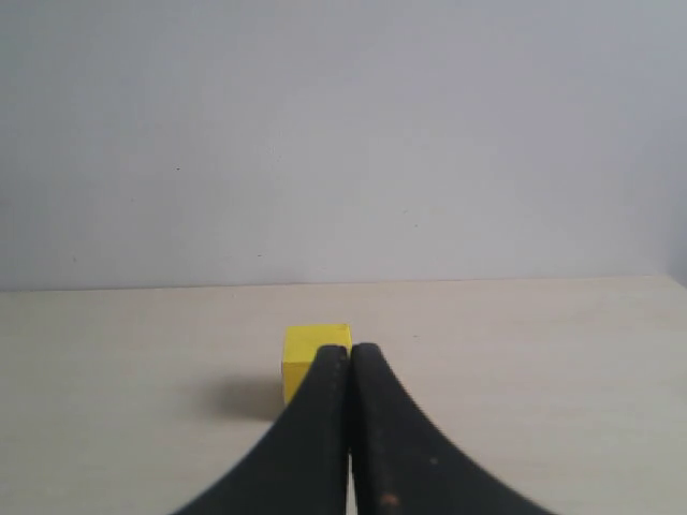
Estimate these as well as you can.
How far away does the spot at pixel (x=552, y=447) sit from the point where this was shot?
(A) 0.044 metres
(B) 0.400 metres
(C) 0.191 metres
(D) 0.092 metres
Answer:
(B)
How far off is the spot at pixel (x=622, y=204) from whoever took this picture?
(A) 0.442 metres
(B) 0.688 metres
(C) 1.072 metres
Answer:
(B)
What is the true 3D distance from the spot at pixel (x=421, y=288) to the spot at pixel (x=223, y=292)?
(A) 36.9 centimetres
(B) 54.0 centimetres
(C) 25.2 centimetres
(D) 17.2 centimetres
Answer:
(C)
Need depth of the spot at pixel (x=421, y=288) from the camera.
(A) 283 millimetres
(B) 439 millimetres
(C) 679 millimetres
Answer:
(C)
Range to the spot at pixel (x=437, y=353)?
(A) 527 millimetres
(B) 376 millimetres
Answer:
(A)
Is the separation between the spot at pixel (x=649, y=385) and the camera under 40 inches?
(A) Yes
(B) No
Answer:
(A)
